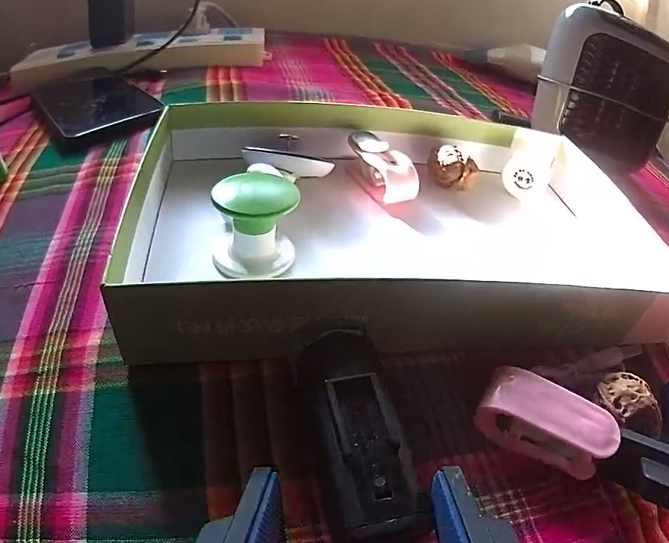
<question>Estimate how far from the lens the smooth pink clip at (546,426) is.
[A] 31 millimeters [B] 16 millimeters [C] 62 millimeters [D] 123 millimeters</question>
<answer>D</answer>
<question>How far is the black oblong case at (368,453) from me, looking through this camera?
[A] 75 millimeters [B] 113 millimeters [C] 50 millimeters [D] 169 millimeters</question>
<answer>B</answer>
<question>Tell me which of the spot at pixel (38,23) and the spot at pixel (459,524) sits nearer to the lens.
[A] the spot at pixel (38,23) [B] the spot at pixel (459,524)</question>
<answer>B</answer>
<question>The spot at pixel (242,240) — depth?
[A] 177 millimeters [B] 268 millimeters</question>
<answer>A</answer>
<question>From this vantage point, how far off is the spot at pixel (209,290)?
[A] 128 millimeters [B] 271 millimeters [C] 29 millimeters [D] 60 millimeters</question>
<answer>A</answer>
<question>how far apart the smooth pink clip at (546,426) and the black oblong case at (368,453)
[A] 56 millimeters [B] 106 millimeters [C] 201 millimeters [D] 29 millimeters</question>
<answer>A</answer>
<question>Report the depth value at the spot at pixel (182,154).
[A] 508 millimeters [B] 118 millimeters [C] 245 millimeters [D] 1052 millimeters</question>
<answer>C</answer>
